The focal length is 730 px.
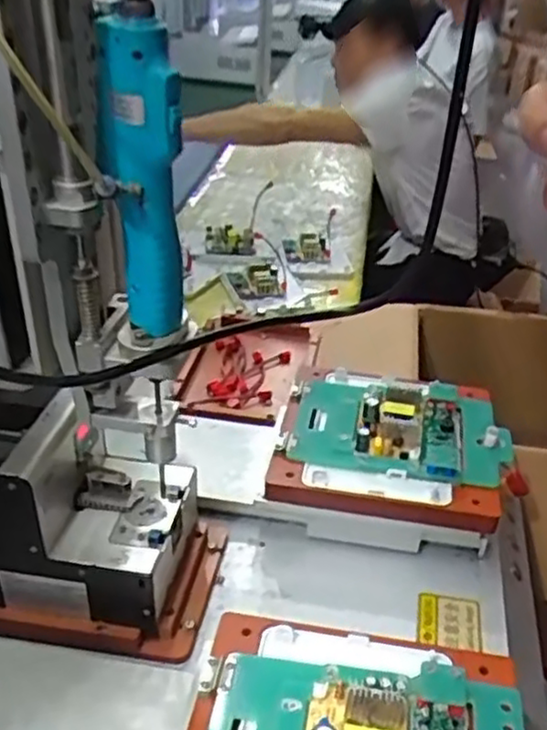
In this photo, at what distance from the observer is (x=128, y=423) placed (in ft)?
1.65

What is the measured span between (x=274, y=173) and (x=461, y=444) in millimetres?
1368

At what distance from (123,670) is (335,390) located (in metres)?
0.35

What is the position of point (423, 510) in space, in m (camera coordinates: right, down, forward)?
(0.127, 0.124, 0.602)

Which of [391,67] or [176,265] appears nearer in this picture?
[176,265]

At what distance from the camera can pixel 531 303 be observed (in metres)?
2.27

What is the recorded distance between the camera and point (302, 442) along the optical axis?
65.3cm

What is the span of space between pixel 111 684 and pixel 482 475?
1.157 feet

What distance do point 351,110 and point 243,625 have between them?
1.41m

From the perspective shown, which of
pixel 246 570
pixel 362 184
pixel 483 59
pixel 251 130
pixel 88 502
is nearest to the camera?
pixel 88 502

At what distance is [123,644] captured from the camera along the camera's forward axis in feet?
1.73

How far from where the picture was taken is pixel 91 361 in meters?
0.46

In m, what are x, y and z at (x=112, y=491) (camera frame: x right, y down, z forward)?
(-0.126, 0.099, 0.564)

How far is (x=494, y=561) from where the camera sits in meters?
0.61

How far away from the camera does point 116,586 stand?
0.51 m

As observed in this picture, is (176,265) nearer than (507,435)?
Yes

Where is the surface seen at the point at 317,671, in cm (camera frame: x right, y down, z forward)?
(2.8, 19.7, 44.5)

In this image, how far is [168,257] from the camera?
45.0 cm

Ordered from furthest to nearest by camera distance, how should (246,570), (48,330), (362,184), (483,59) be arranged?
(483,59), (362,184), (246,570), (48,330)

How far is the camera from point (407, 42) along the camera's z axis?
1731 millimetres

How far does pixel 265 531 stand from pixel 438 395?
219 mm

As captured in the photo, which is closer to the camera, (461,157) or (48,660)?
(48,660)

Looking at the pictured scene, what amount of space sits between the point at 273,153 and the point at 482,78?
2.866 feet
